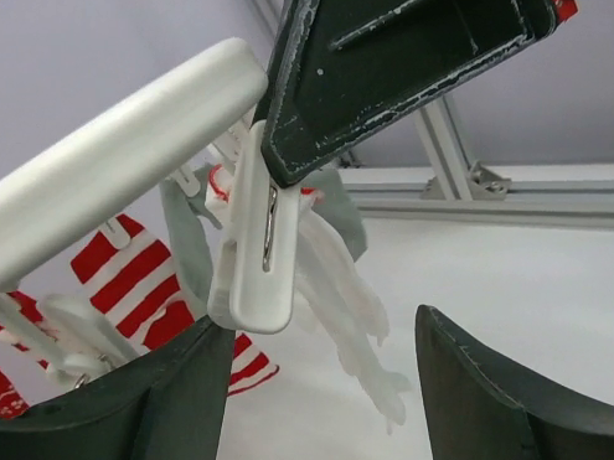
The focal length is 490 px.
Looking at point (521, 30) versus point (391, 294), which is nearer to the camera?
point (521, 30)

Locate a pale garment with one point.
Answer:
[345, 294]

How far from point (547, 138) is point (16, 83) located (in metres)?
0.702

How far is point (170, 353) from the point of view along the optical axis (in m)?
0.104

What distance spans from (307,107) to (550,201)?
1.758 feet

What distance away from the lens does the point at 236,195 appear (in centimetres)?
11.8

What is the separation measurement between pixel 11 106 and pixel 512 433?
64.4 centimetres

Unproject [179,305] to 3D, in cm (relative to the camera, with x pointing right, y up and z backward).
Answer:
(-11.4, -6.8, -43.2)

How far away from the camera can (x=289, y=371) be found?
0.623m

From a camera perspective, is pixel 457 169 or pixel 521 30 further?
pixel 457 169

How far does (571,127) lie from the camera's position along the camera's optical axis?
26.61 inches

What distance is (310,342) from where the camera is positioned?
0.642m

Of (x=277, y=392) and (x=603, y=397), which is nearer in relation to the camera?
(x=603, y=397)

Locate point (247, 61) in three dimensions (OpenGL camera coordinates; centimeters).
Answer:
(-1.2, 3.3, -9.8)

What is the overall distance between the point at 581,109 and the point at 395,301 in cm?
36.4

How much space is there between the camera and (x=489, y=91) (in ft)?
2.328

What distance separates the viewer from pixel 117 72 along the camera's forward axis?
65.5cm

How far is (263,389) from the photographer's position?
622 millimetres
